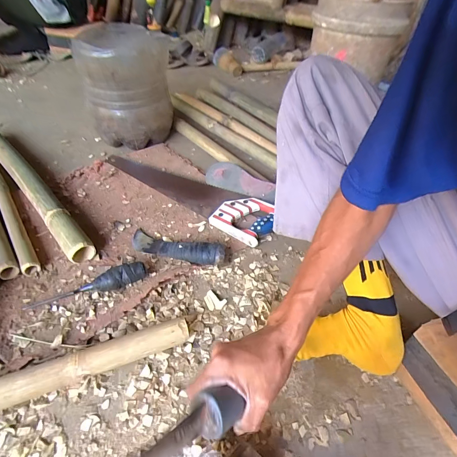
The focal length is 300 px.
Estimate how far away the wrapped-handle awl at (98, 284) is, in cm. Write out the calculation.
Endpoints: (25, 308), (146, 268)
Actual span ~ 22.3 cm
Span in pixels = sqrt((146 - 25)**2 + (308 - 268)**2) = 127 px
Depth = focal length * actual span / span in pixels = 300 * 22.3 / 127 = 52.7 cm
